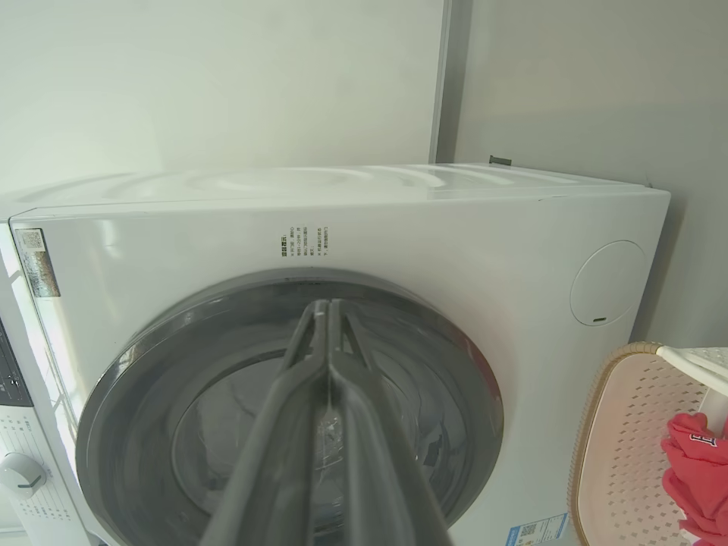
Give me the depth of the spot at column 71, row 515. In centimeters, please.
45.9 centimeters.
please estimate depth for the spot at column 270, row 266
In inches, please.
15.4 inches.
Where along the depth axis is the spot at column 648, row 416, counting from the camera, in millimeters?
430 millimeters.
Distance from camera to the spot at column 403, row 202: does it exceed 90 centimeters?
No.
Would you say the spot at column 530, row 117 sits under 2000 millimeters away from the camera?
Yes.
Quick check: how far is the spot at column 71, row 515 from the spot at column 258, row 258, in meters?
0.463 meters.
